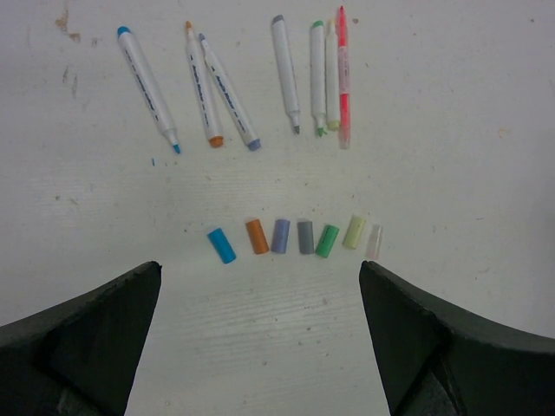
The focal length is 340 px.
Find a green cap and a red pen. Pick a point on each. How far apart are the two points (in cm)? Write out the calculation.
Green cap: pixel (330, 231), depth ≈ 31.8 cm
Red pen: pixel (343, 42), depth ≈ 33.8 cm
Offset in the image plane ≈ 19.0 cm
Depth offset = 33.8 − 31.8 = 2.0 cm
Total distance = √(offset in the image plane² + depth offset²) = √(19.0² + 2.0²) = 19.1 cm
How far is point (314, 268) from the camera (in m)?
0.320
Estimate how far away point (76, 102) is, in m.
0.272
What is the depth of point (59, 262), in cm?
26.3
